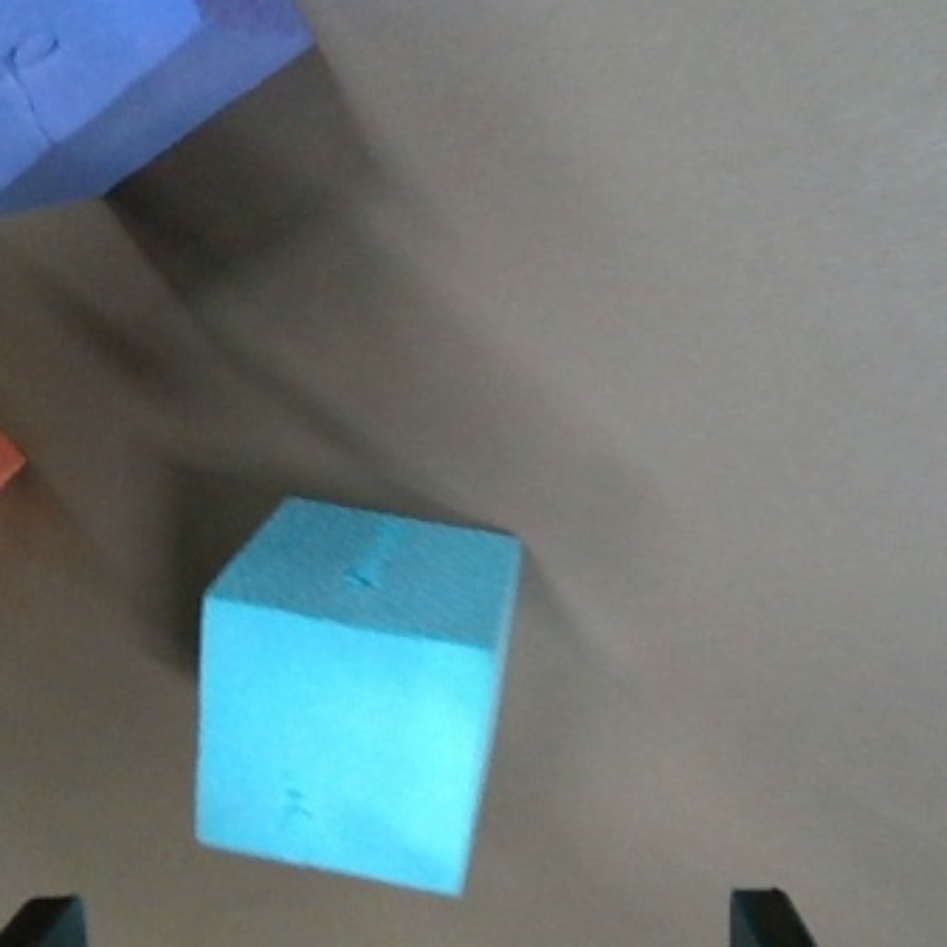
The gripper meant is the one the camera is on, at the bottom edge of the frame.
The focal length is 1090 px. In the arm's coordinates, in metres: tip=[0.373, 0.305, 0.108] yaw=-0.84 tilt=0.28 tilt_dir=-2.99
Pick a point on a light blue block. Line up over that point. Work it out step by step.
Light blue block: at (353, 627)
Where the gripper would land: (465, 727)
Offset right in the image ≈ -0.021 m
Offset up in the image ≈ 0.020 m
Image right, in the arm's axes = (cos(yaw), sin(yaw)) = (cos(-0.84), sin(-0.84)) = (0.667, -0.745)
Image up, in the arm's axes = (-sin(yaw), cos(yaw)) = (0.745, 0.667)
Move = offset right · image right + offset up · image up = -0.021 · (0.667, -0.745) + 0.020 · (0.745, 0.667) = (0.001, 0.029) m
New position = tip + move = (0.373, 0.305) + (0.001, 0.029) = (0.374, 0.334) m
Distance to move = √(0.001² + 0.029²) = 0.029 m
Lined up before the move (within 0.02 m)? 0.029 ≥ 0.02, so no
